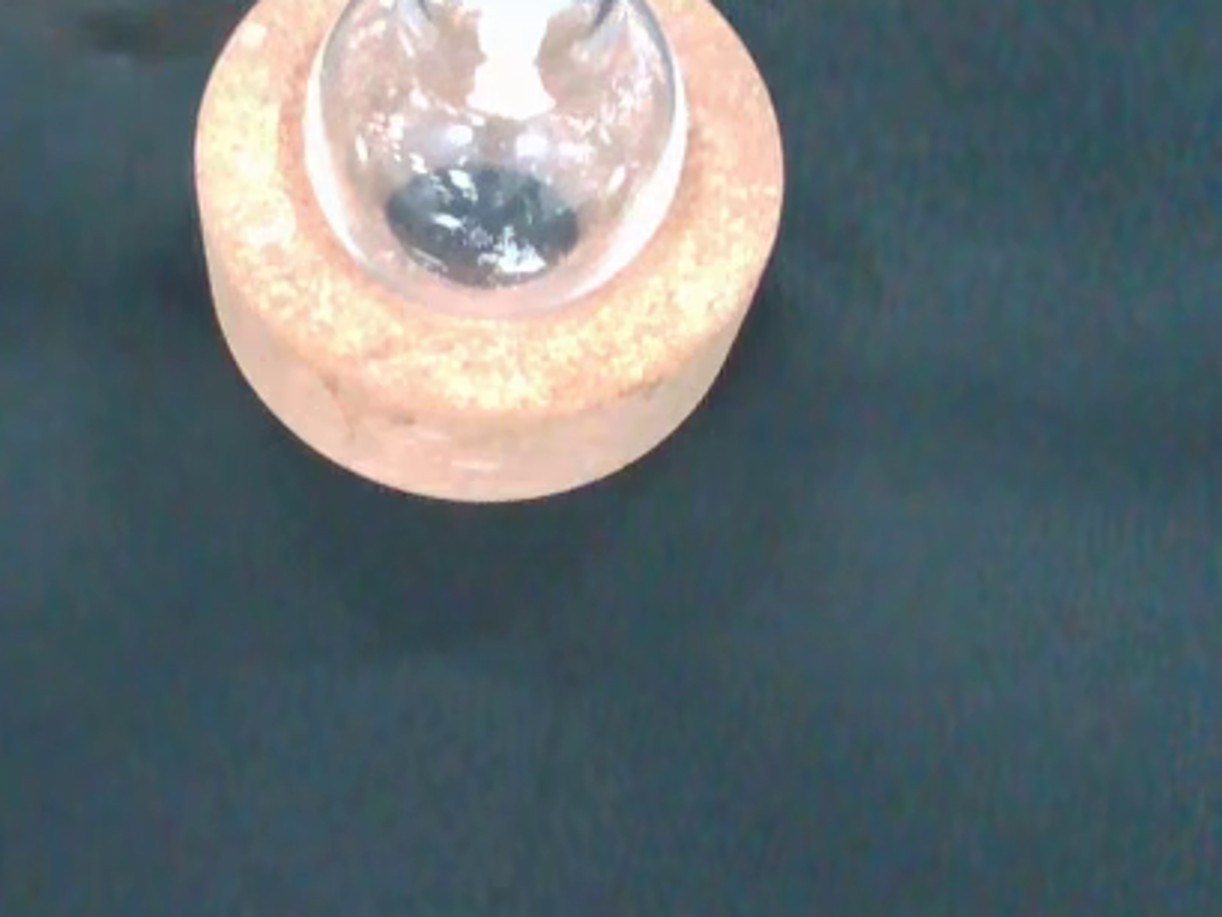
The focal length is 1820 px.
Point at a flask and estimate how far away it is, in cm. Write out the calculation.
Position in the image: (494, 141)
Endpoints: (336, 28), (658, 28)
Span in the image = 658 - 336 = 322 px
Real span ≈ 4.0 cm
Depth = focal length * real span / span in the image = 1820 * 4.0 / 322 = 22.6 cm
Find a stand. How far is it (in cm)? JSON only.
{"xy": [479, 353], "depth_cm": 22.8}
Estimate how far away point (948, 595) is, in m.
0.25
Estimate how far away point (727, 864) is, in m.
0.23
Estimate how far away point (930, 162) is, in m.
0.28
